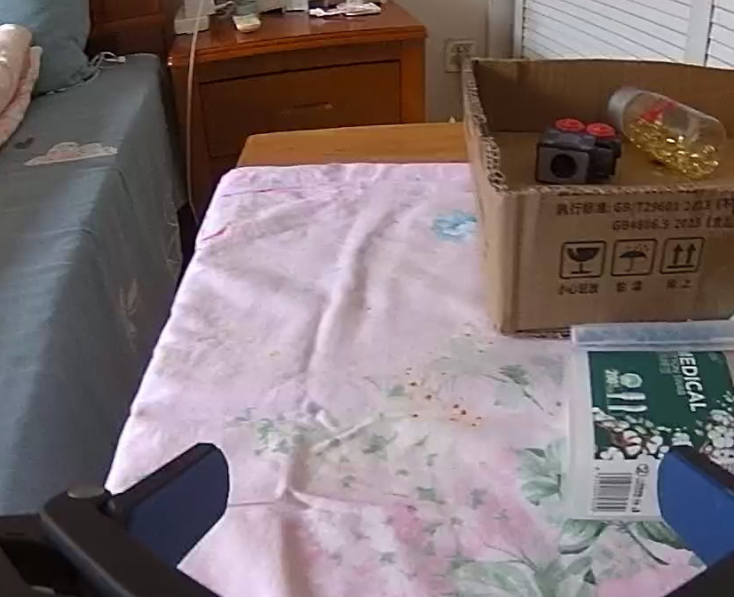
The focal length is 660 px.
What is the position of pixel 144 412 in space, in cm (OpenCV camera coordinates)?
(-10.1, 5.1, 28.4)

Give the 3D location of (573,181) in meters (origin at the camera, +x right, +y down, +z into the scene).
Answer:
(0.129, -0.074, 0.396)

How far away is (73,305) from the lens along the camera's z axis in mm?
542

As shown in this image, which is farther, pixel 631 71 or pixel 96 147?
pixel 96 147

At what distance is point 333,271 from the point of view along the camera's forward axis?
365 millimetres

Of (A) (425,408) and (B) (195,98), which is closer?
(A) (425,408)

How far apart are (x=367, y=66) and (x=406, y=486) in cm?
104.2

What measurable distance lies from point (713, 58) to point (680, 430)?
799 mm

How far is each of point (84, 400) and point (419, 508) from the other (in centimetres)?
38.3

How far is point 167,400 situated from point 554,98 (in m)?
0.357

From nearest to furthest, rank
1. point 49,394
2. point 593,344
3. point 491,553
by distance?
1. point 491,553
2. point 593,344
3. point 49,394

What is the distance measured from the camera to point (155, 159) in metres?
0.992

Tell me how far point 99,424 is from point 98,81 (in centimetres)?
75.3

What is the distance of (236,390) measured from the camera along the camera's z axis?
11.45 inches

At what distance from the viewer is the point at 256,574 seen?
21.3 cm

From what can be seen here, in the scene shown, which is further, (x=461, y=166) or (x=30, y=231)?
(x=30, y=231)

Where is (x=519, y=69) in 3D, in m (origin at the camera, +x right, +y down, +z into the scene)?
(0.111, -0.171, 0.463)

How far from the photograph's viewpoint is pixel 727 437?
0.189 m

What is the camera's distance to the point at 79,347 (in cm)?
53.2

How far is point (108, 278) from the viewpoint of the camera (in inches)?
26.17

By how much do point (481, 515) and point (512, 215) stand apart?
12.1 cm

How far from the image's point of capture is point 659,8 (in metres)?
0.916

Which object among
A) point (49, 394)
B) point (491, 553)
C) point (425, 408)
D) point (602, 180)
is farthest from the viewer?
point (49, 394)
